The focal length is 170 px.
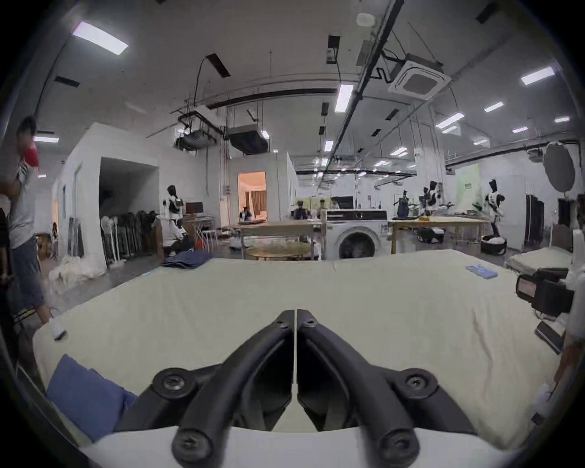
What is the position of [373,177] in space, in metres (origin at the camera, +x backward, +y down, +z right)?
(-7.864, -2.876, 4.083)

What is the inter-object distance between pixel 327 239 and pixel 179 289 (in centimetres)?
124.3

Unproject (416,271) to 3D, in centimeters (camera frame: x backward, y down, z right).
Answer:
(-70.6, 18.0, 60.7)

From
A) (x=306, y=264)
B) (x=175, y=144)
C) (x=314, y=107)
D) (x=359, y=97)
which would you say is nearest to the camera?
(x=306, y=264)

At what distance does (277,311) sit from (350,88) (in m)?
4.186

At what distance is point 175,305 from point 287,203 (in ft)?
20.403

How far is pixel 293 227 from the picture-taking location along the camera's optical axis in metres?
1.643

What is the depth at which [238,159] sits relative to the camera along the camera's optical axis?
6332 millimetres

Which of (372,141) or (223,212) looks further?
(372,141)

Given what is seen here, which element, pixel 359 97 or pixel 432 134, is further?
pixel 432 134

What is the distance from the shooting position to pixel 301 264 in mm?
952

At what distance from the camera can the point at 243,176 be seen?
668.7 centimetres

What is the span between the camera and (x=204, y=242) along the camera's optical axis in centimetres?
420.4

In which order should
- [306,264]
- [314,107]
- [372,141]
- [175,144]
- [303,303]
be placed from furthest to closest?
[372,141] > [314,107] > [175,144] > [306,264] > [303,303]

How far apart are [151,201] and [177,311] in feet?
17.080

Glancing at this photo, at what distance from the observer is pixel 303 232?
170.3 cm

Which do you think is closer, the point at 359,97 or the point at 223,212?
the point at 359,97

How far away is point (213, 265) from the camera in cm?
92.5

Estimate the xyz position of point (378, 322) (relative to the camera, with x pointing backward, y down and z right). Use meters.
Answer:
(-0.405, 0.246, 0.239)

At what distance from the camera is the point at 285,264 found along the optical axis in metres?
0.976

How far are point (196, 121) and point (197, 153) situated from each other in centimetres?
134.3

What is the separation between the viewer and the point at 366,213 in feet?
4.864

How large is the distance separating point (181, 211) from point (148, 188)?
74.03 inches
